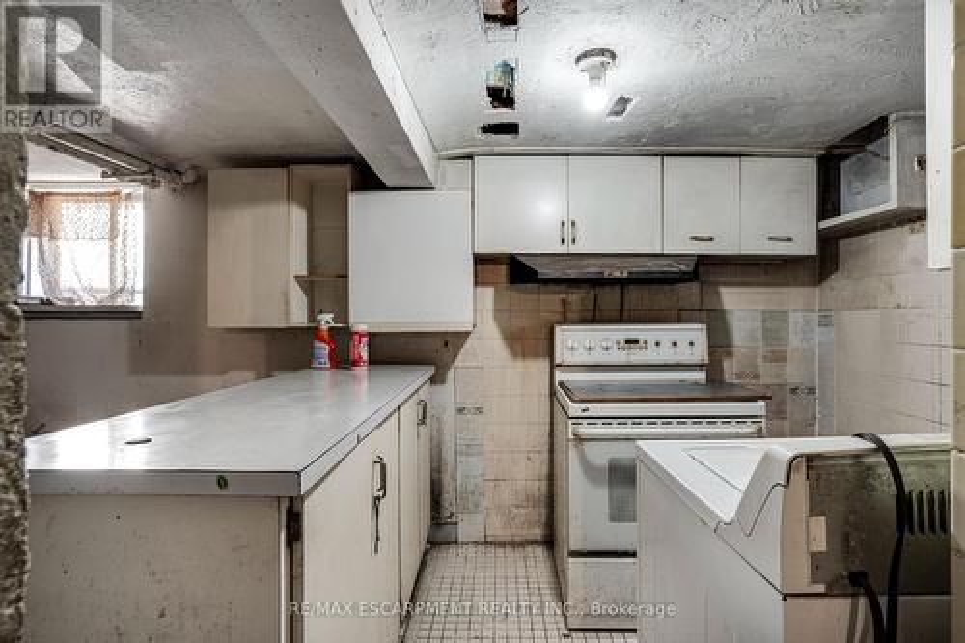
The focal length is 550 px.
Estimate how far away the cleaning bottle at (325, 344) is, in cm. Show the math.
Edge pixels: (323, 312), (323, 369)
Real size ≈ 29.1 cm
Size in pixels = 369 - 312 = 57 px
Distance = focal length · real size / size in pixels = 550 · 29.1 / 57 = 280.8 cm
